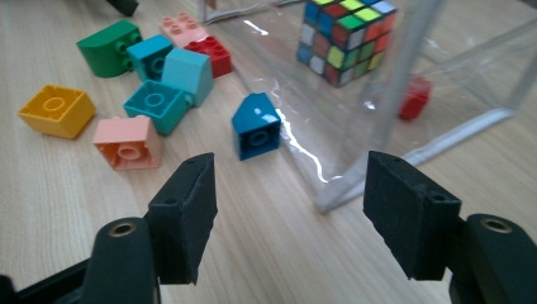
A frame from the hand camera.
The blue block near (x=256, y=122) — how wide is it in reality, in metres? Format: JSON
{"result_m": 0.030}
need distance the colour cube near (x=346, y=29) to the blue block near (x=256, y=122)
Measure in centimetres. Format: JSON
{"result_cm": 10.2}
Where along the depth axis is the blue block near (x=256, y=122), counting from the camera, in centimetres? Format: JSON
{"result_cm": 18.0}
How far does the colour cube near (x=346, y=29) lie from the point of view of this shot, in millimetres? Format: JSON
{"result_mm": 206}
